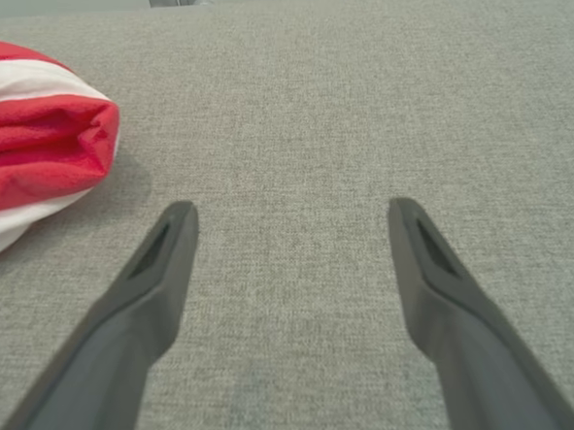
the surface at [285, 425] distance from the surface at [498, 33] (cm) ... 24.9
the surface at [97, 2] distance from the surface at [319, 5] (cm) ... 45.7
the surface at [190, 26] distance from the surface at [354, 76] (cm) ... 13.3
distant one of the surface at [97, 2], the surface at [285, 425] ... surface at [97, 2]
